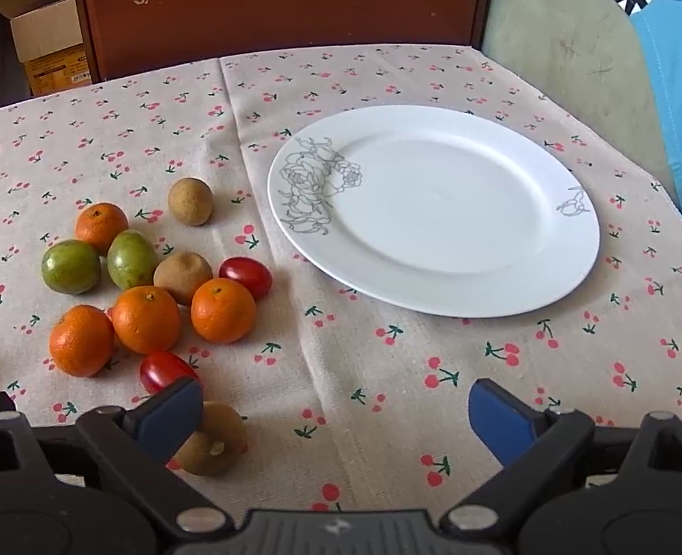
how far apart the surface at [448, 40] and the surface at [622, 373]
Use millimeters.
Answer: About 437 millimeters.
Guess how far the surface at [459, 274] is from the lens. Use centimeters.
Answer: The depth is 23.5 centimeters.
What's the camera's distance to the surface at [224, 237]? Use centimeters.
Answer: That's 25.5 centimeters.
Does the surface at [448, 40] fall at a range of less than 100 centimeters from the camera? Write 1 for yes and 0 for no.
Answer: 1
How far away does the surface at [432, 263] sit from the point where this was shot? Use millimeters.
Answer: Roughly 240 millimeters from the viewpoint.
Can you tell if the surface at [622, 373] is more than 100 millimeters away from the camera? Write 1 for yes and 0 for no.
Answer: 1
